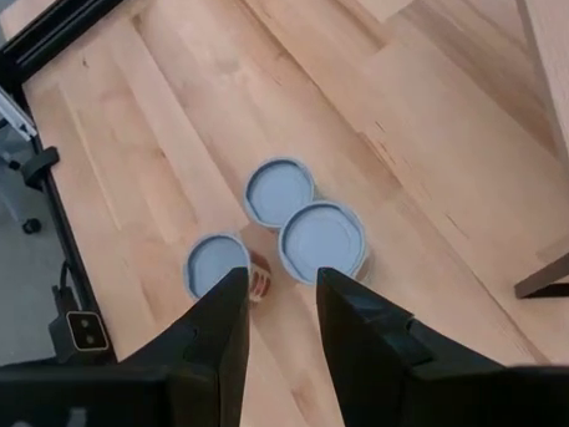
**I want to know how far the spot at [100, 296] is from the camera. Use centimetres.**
About 43.6 centimetres.

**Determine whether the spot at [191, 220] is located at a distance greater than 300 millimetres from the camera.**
Yes.

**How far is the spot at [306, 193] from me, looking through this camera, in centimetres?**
About 34.6 centimetres.

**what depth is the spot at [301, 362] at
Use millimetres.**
About 357 millimetres.

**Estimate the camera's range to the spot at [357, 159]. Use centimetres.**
About 40.0 centimetres.

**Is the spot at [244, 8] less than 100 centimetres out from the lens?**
Yes.

